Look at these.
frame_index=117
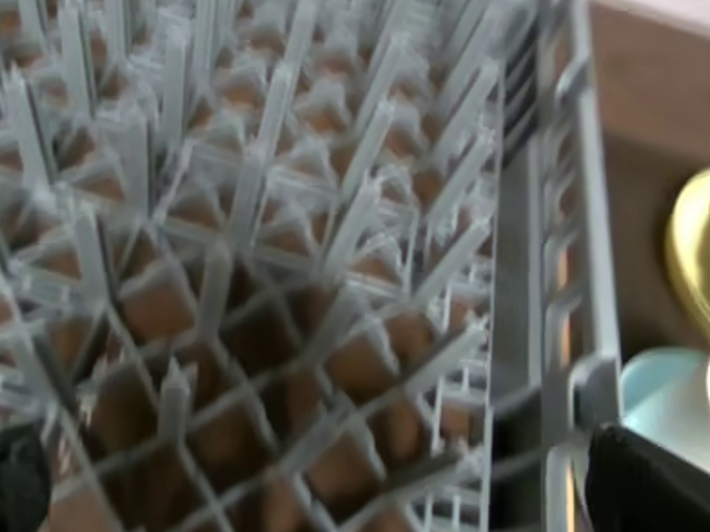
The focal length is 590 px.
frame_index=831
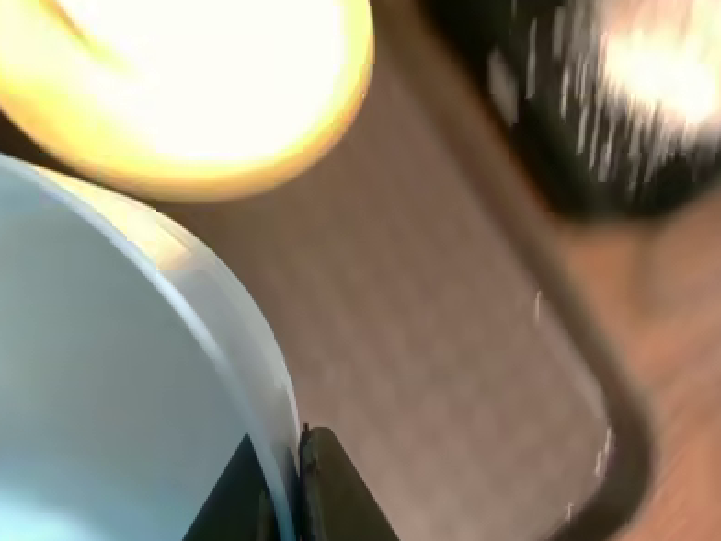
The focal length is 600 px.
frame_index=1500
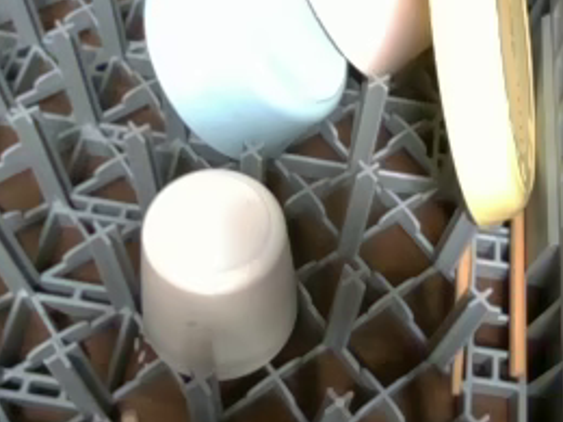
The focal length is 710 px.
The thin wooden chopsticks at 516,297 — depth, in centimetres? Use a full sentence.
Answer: The range from the camera to the thin wooden chopsticks at 516,297 is 36.8 cm.
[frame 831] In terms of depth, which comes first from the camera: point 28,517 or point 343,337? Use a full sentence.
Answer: Between point 28,517 and point 343,337, the lens is nearest to point 28,517.
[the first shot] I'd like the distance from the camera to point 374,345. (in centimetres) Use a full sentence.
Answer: In camera coordinates, point 374,345 has a depth of 31.9 cm.
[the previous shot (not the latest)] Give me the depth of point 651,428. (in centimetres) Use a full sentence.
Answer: Looking through the camera, point 651,428 is about 32.5 cm away.
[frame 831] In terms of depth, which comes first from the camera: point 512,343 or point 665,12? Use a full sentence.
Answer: When point 512,343 and point 665,12 are compared by distance to the camera, the closer is point 512,343.
